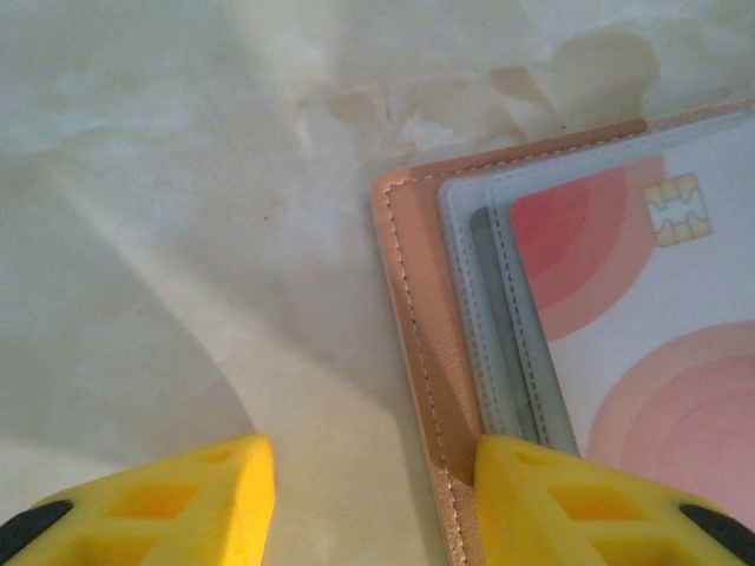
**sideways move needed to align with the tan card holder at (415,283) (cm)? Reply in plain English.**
Best guess: 0.9 cm right.

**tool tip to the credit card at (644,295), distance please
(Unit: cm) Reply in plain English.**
It's 6.2 cm.

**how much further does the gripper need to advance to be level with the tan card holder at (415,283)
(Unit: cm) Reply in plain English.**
Around 1.9 cm forward.

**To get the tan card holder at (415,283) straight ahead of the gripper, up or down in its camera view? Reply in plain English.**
In the picture, up.

